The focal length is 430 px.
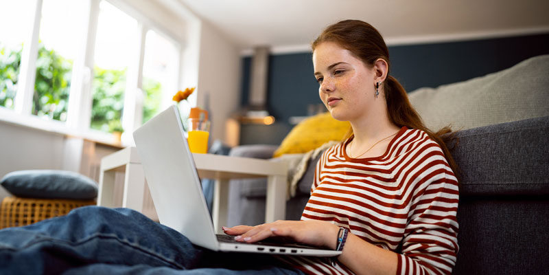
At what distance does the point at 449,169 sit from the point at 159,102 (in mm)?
4291

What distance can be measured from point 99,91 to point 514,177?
369 cm

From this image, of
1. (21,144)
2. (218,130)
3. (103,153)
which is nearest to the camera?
(21,144)

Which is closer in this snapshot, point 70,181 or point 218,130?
point 70,181

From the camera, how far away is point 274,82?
5867 millimetres

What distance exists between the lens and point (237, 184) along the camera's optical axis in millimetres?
2285

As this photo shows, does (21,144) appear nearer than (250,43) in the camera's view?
Yes

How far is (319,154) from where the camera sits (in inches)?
72.2

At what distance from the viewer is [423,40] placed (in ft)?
17.3

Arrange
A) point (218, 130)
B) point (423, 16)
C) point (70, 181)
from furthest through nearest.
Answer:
point (218, 130) > point (423, 16) > point (70, 181)

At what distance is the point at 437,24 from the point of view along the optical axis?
4.88 metres

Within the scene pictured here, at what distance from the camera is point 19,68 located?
3.20 m

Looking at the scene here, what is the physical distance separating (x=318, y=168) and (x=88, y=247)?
0.78 m

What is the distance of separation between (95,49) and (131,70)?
0.52 m

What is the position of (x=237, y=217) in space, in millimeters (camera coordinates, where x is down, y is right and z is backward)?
(419, -196, -2250)

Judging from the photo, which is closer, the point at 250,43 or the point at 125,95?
the point at 125,95

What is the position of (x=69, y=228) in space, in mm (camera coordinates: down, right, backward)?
(137, -308, -647)

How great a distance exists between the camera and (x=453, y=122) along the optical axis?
1.59 m

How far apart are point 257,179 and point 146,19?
300 centimetres

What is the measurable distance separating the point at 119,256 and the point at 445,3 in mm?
4429

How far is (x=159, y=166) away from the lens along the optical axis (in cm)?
90

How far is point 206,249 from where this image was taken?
0.83 m

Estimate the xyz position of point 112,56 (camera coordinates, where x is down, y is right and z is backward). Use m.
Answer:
(-0.77, -1.54, -4.09)
